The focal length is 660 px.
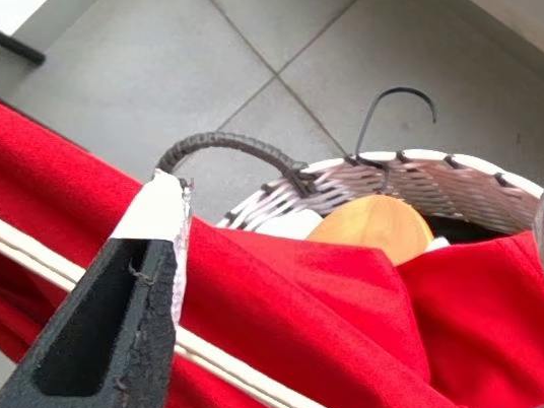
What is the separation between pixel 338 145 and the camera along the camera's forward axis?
94.8cm

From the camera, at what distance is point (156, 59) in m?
1.28

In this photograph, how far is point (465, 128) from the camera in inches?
33.27

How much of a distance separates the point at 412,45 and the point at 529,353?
0.71 meters

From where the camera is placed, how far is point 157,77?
125.9cm

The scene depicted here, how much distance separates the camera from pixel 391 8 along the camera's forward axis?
1006mm

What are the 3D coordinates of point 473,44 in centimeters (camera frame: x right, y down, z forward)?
(27.7, -22.0, 89.4)

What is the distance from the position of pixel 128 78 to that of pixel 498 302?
43.25 inches

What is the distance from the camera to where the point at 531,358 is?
313mm

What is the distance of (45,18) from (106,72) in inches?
9.46

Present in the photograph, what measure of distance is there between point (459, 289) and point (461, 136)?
1.783 feet

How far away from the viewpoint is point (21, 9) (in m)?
1.44

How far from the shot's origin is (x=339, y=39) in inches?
40.88

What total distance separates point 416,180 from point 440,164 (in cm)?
3.1

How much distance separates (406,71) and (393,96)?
0.140 ft

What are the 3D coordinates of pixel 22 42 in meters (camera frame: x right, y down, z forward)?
(-0.548, -0.356, 1.488)

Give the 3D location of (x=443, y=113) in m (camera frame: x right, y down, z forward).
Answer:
(0.229, -0.122, 0.874)

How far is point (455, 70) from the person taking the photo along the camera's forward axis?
0.89 m
